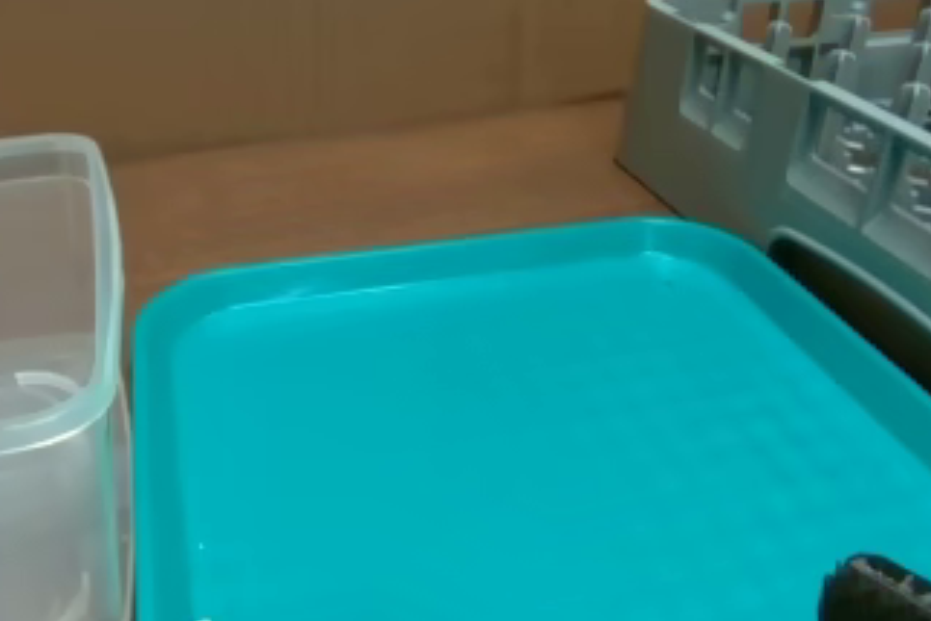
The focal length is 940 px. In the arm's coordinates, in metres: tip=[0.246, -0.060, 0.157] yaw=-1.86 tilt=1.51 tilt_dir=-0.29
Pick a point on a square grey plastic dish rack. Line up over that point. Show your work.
Square grey plastic dish rack: pixel (819, 137)
Spot straight below the gripper: below the image
Gap right in the image: about 0.206 m
Gap up in the image: about 0.340 m
Image right, in the arm's axes = (cos(yaw), sin(yaw)) = (cos(-1.86), sin(-1.86)) = (-0.285, -0.958)
Image up, in the arm's axes = (-sin(yaw), cos(yaw)) = (0.958, -0.285)
Move = gap right * image right + gap up * image up = 0.206 * (-0.285, -0.958) + 0.340 * (0.958, -0.285) = (0.267, -0.294) m
Goal = tip + move = (0.246, -0.060) + (0.267, -0.294) = (0.513, -0.354) m
Distance to move = sqrt(0.267^2 + (-0.294)^2) = 0.397 m
Lined up before the move (within 0.02 m)? 0.397 >= 0.02, so no
